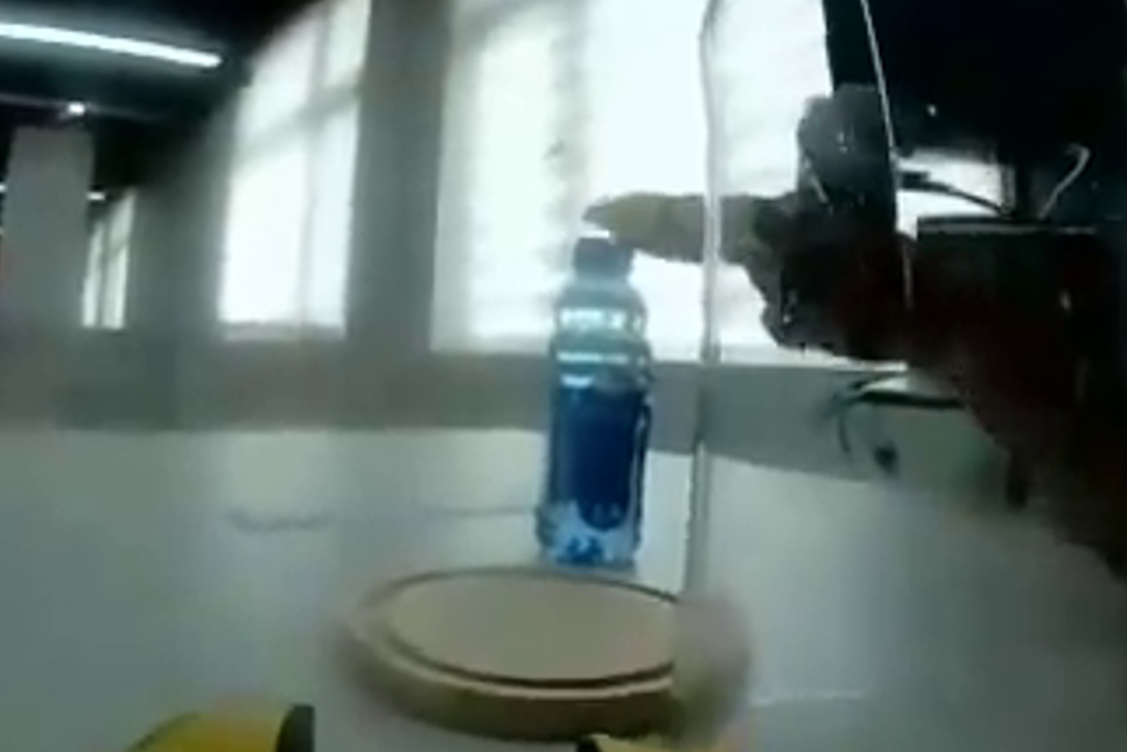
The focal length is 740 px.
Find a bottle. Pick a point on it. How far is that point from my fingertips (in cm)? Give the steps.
Where the fingertips would meet: pixel (446, 684), depth ≈ 12.4 cm
Bottle: pixel (600, 348), depth ≈ 46.2 cm
Ahead = object depth − fingertip depth = 46.2 − 12.4 = 33.8 cm
Right of the fingertips ≈ 9.1 cm
Down from the fingertips ≈ -8.3 cm
Total distance = √(ahead² + right² + down²) = √(33.8² + 9.1² + (-8.3)²) = 36.0 cm
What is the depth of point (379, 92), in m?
3.049
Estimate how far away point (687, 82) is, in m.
1.760
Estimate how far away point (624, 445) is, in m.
0.469
